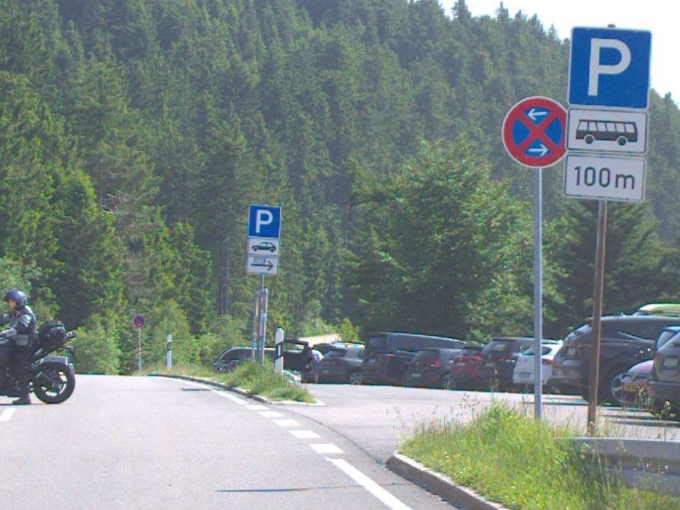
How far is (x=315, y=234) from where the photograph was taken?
50638mm

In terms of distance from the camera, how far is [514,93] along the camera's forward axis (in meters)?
23.2

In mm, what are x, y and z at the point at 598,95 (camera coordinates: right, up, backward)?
(1892, 1157, -20327)

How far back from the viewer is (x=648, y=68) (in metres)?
20.3

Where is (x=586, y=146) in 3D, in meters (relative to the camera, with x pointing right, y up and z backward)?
(2.06, 0.90, -23.14)

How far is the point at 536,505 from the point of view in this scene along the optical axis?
59.8 feet

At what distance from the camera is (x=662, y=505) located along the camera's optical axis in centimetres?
1616

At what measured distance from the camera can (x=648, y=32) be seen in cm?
2031

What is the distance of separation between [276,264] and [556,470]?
1241 inches

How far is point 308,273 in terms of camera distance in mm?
50550

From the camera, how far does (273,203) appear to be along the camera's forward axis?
50326mm

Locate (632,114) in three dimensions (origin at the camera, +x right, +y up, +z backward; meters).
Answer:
(2.14, 1.02, -20.31)

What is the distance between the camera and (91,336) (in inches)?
1599

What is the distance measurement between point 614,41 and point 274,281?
30.3 m

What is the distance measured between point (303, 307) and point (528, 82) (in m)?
22.1
